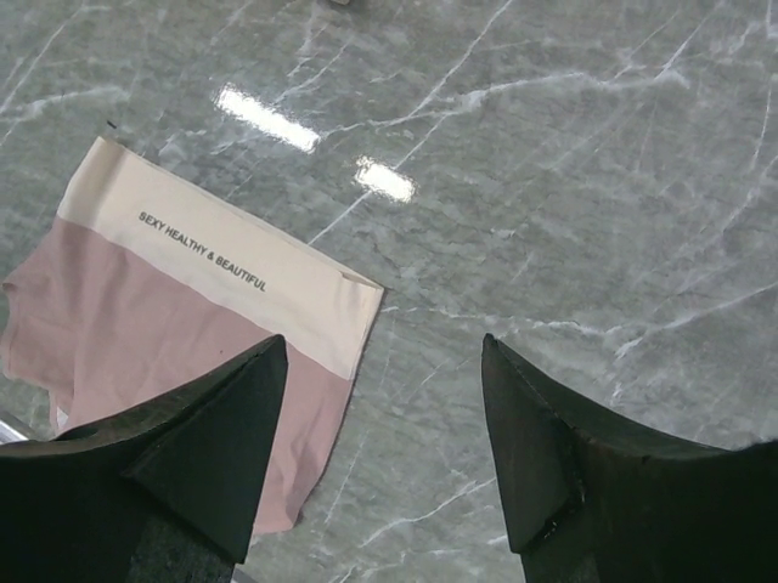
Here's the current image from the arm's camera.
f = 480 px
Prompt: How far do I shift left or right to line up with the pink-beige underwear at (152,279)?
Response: left 207 mm

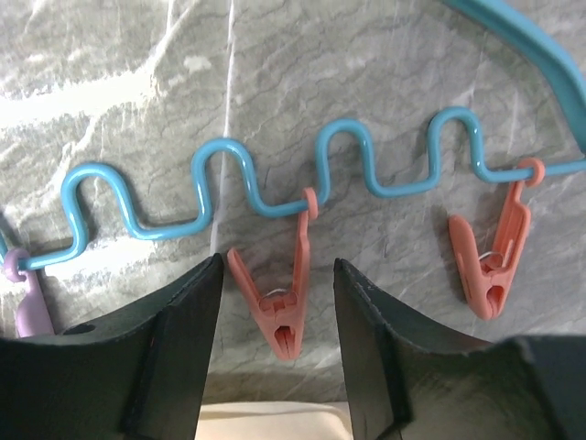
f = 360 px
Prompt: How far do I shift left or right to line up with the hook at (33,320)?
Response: left 99 mm

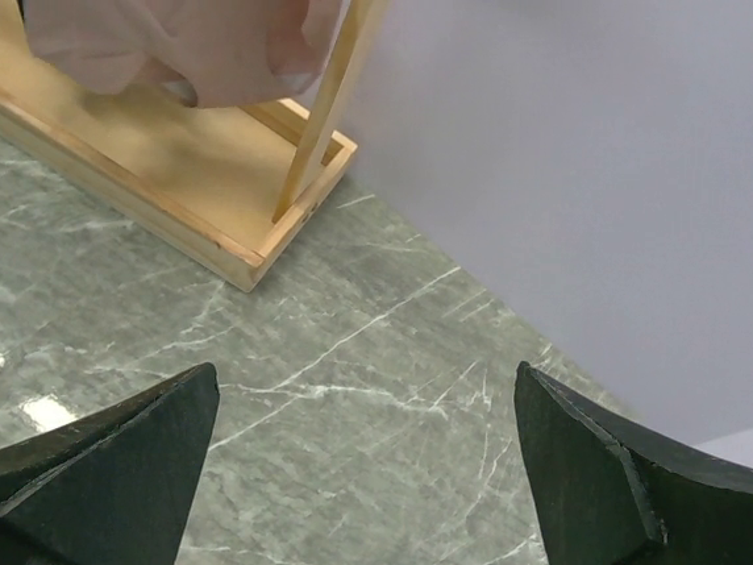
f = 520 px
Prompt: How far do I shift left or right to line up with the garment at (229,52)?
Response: left 137 mm

